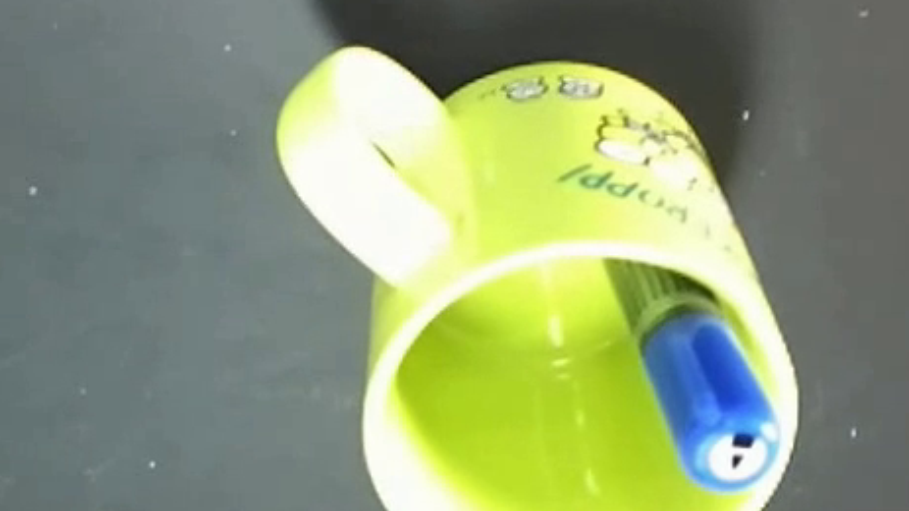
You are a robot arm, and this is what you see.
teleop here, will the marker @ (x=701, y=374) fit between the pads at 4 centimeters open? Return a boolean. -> true
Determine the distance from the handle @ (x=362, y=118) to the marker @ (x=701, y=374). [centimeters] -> 8.8
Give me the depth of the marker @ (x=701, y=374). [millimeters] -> 250
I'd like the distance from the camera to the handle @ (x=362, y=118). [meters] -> 0.288
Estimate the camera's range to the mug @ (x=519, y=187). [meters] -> 0.288
